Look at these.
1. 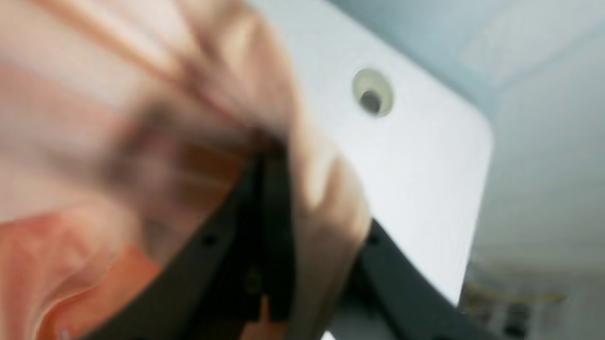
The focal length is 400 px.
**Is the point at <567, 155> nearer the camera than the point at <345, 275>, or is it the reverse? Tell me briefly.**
The point at <345, 275>, by the look of it.

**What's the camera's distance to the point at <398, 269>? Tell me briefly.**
7.6cm or so.

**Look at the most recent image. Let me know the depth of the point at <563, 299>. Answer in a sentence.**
I'd say 142.9cm.

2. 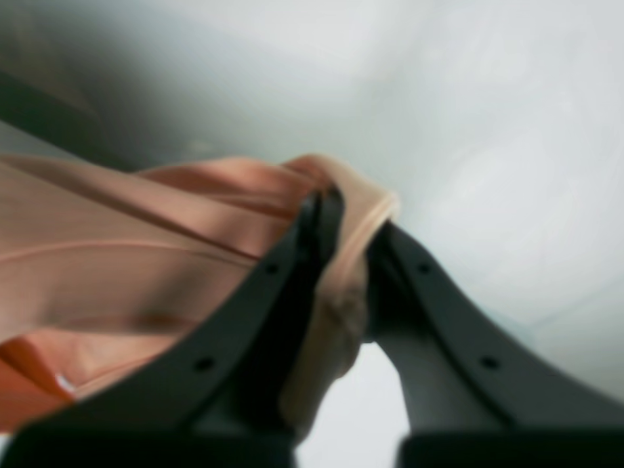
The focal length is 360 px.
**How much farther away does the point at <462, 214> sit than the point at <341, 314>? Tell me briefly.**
by 44.2cm

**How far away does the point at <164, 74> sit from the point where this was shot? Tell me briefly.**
Somewhere near 47.6cm.

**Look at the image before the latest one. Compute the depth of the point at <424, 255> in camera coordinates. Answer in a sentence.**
I'd say 51.1cm.

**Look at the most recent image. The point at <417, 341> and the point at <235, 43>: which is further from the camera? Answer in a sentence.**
The point at <235, 43> is farther.

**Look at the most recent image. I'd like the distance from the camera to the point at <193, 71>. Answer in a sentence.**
The camera is 46.1cm from the point at <193, 71>.

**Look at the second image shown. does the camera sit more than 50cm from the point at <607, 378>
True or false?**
True.

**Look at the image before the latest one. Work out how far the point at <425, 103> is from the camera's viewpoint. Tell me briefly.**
Estimated at 57.4cm.

